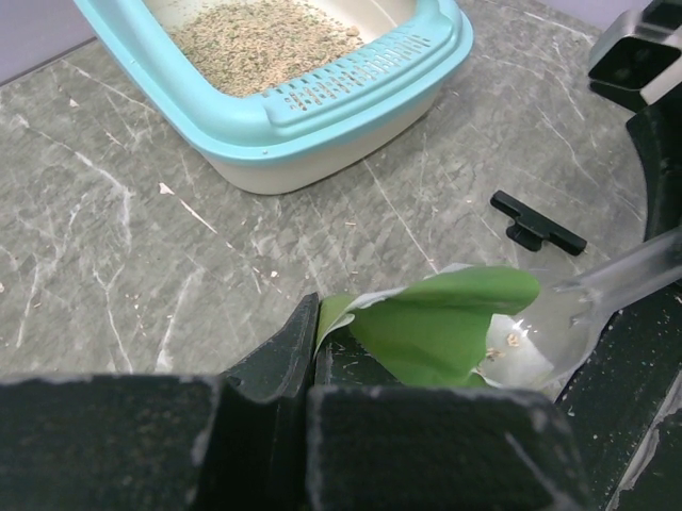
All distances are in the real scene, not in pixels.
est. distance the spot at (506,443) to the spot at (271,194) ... 42 cm
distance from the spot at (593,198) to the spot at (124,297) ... 48 cm
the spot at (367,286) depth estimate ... 39 cm
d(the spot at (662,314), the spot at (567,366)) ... 24 cm
